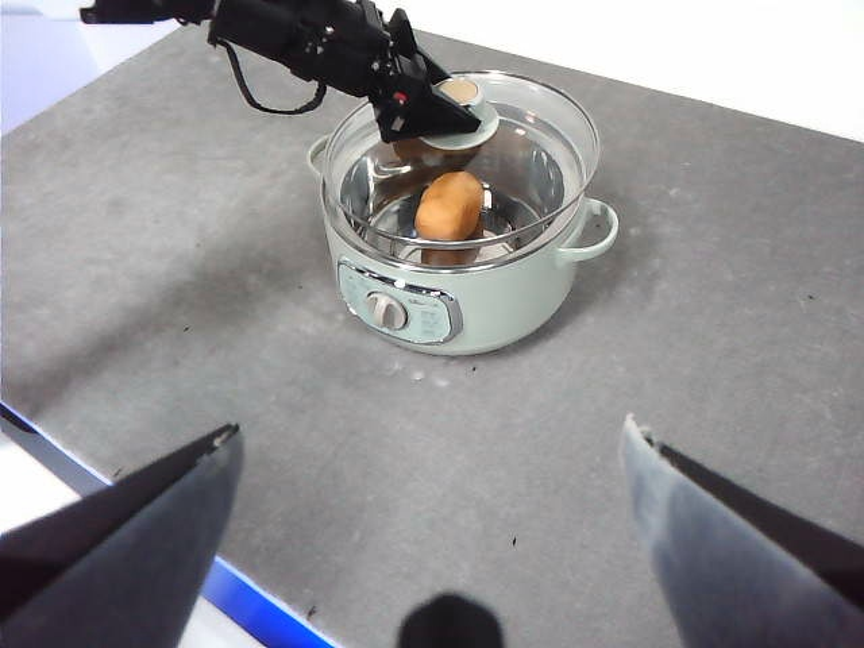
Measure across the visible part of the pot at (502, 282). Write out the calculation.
Actual size ≈ 23.0 cm
Edge pixels: (329, 247), (585, 185)
Size in the image = √((585 − 329)² + (247 − 185)²) = 263 px
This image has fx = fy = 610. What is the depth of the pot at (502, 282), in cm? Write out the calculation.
Distance = focal length × actual size ÷ size in the image = 610 × 23.0 ÷ 263 = 53.3 cm
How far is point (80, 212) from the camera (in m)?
0.735
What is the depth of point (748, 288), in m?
0.619
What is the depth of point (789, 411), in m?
0.535
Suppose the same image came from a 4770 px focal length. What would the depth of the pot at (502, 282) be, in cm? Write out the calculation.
Distance = focal length × actual size ÷ size in the image = 4770 × 23.0 ÷ 263 = 417.1 cm
